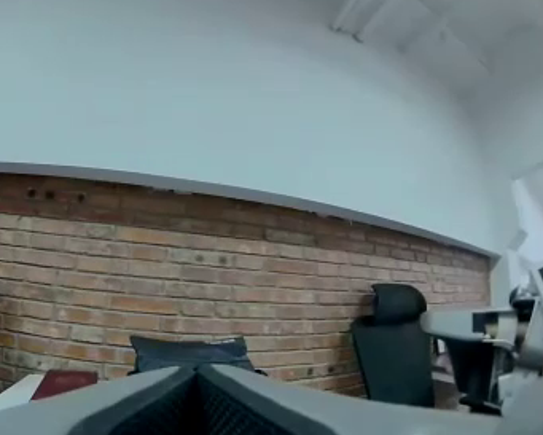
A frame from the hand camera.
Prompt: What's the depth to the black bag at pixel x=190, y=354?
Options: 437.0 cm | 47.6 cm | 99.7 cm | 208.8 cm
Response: 47.6 cm

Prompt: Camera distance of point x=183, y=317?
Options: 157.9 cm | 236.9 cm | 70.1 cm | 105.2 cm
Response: 70.1 cm

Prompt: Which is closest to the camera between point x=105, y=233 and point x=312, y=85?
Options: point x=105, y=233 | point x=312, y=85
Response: point x=105, y=233

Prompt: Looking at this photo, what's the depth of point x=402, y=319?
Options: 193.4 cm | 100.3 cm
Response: 100.3 cm

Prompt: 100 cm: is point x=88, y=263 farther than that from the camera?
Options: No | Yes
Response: No

